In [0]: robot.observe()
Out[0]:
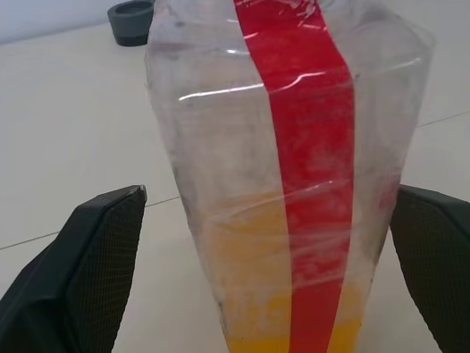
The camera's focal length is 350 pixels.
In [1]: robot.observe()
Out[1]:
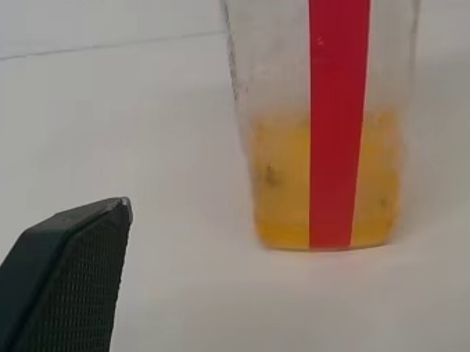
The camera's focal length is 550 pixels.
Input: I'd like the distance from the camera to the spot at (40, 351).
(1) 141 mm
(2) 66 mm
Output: (2) 66 mm
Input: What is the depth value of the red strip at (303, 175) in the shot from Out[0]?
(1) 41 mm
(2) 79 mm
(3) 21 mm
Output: (2) 79 mm
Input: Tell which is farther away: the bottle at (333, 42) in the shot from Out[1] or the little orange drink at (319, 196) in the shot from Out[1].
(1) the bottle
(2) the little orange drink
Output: (2) the little orange drink
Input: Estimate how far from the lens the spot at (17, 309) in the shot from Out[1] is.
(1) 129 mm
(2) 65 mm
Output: (2) 65 mm
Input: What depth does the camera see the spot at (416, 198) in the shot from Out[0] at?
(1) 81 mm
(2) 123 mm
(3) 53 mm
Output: (1) 81 mm
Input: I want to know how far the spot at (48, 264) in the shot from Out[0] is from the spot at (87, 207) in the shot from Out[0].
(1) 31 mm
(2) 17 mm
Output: (2) 17 mm
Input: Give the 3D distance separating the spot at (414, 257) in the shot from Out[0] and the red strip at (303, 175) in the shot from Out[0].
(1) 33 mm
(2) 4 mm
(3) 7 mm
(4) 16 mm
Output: (1) 33 mm
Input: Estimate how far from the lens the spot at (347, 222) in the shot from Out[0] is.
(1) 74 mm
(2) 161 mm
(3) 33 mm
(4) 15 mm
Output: (1) 74 mm
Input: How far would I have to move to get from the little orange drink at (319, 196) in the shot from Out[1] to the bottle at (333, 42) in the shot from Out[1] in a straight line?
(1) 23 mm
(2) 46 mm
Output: (2) 46 mm
